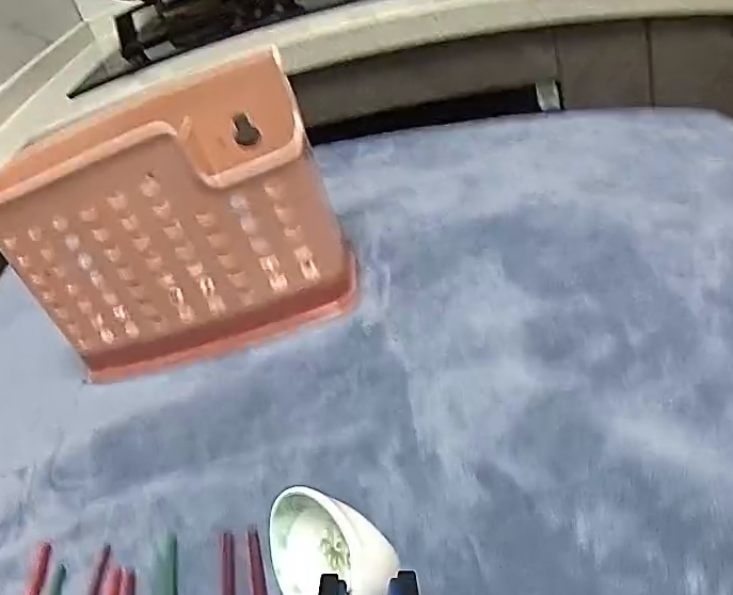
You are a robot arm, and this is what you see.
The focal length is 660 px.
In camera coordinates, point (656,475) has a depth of 0.238 meters.
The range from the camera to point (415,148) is 0.556 meters.
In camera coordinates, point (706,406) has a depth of 0.255 meters.
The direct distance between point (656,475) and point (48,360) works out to 0.437 meters.
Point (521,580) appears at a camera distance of 0.223 meters.
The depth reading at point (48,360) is 0.477 meters.
